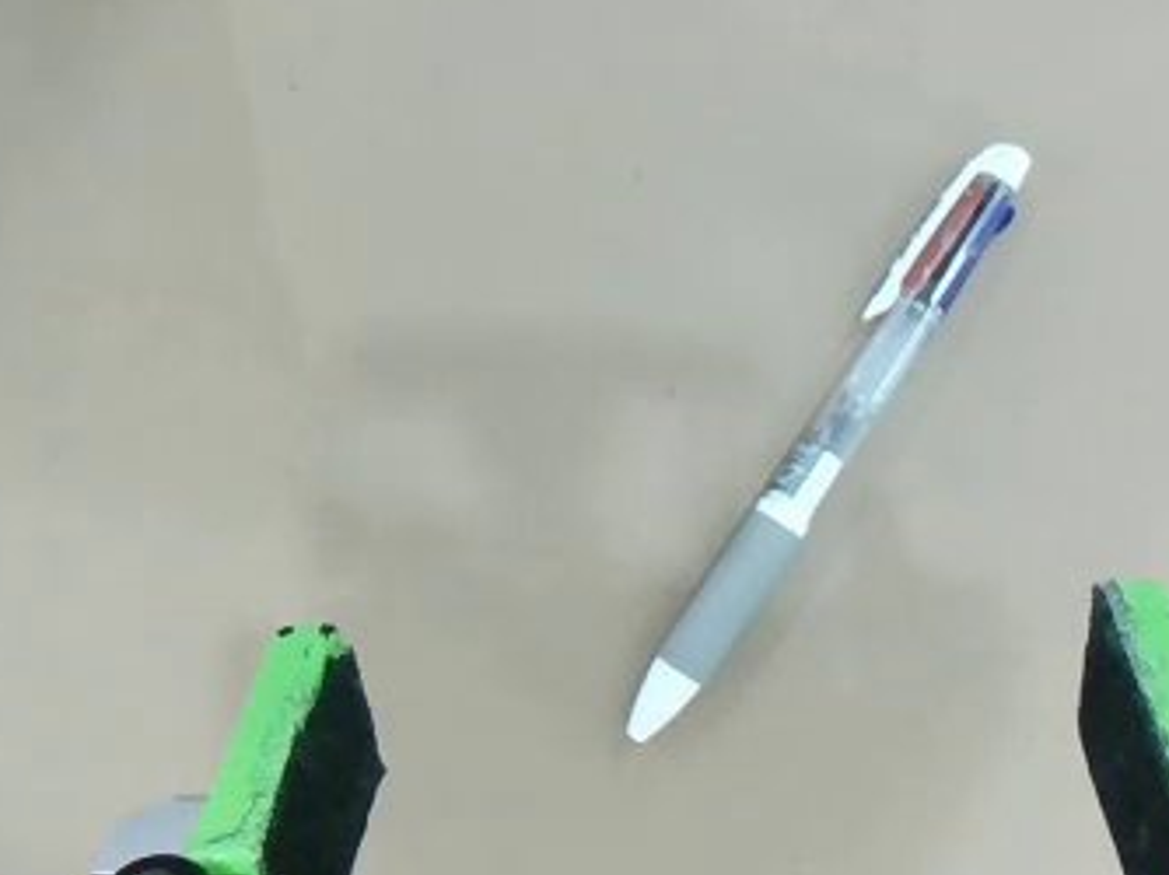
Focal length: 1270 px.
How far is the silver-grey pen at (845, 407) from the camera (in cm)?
25.5
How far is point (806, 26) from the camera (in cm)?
25.9
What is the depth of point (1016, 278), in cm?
26.0
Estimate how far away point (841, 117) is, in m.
0.258
